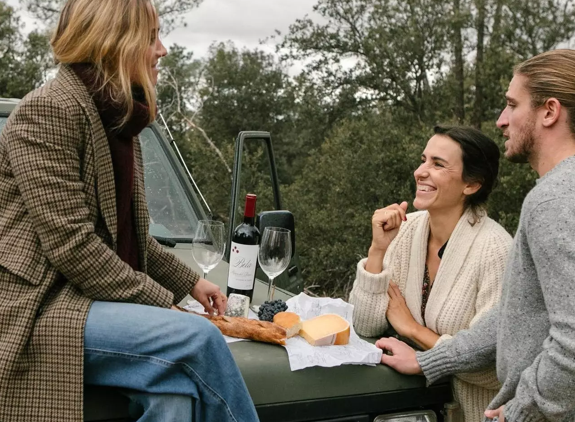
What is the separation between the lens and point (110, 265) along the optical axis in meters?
2.00

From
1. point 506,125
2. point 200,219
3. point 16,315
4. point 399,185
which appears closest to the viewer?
point 16,315

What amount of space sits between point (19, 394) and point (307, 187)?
10185mm

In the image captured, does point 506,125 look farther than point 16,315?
Yes

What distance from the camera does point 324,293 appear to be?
9603 millimetres

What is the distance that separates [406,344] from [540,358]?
0.77 m

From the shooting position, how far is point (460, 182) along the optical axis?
301 centimetres

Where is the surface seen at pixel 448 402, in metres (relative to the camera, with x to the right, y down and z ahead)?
(0.58, 0.69, 2.52)

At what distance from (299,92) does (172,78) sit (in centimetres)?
595

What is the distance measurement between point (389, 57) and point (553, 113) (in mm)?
10272

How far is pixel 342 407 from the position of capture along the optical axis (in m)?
2.28

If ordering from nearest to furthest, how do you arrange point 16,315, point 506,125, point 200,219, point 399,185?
point 16,315 < point 506,125 < point 200,219 < point 399,185

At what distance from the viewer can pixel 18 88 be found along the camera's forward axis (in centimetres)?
2101

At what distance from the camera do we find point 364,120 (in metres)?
11.8

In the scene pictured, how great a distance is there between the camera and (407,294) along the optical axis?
2.99 metres

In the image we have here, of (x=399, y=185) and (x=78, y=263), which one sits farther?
(x=399, y=185)

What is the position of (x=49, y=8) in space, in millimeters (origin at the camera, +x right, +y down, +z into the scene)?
(-5701, -4862, 16798)

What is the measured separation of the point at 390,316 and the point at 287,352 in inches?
28.5

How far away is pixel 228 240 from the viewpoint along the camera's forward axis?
3.78 meters

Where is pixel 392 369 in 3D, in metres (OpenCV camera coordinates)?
(0.36, 0.55, 2.41)

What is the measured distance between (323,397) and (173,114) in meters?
15.1

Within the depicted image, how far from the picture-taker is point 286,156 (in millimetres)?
16322

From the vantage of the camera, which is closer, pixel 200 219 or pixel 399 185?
pixel 200 219
